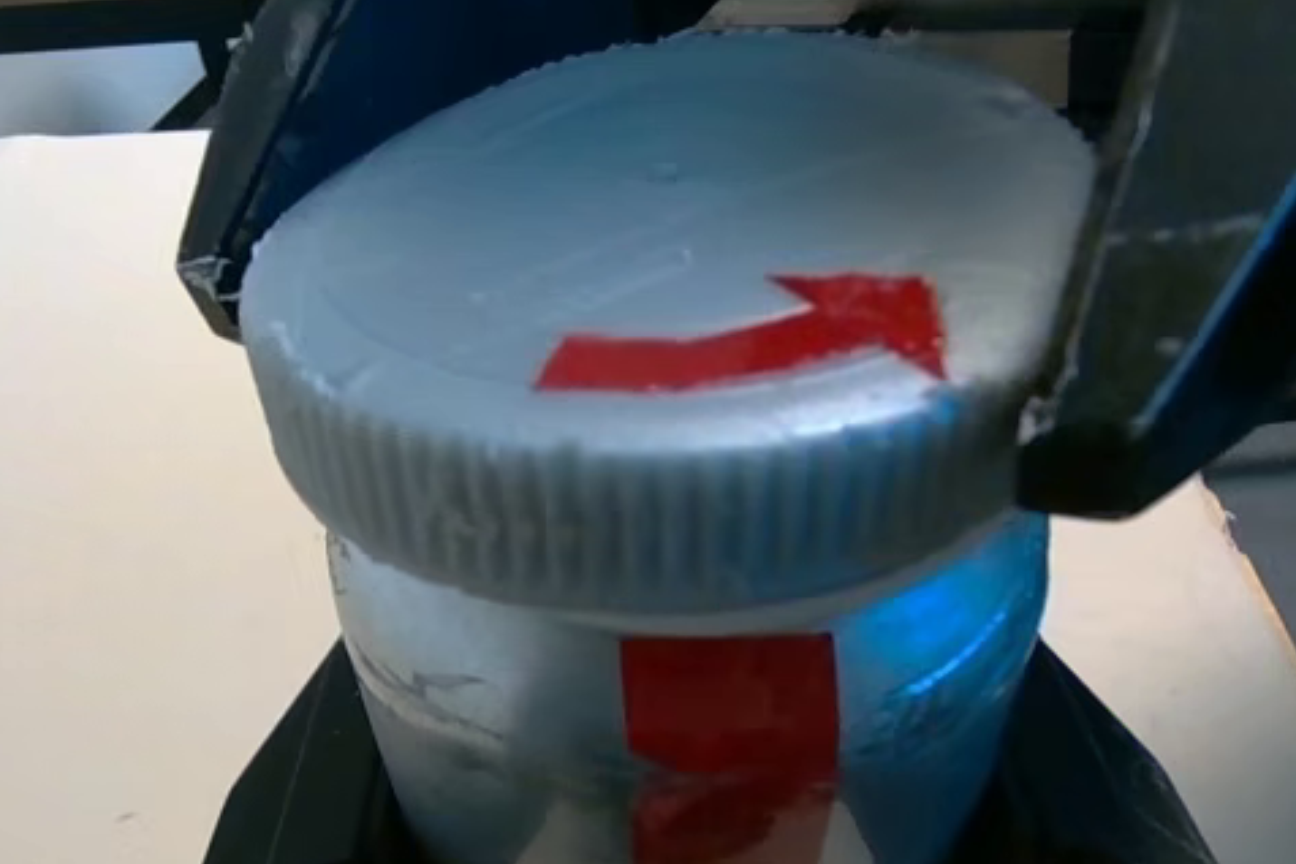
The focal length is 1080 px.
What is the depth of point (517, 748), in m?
0.07
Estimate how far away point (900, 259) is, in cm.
6.3
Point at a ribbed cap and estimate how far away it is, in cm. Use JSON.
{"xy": [672, 330], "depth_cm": 6.1}
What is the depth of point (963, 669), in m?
0.07
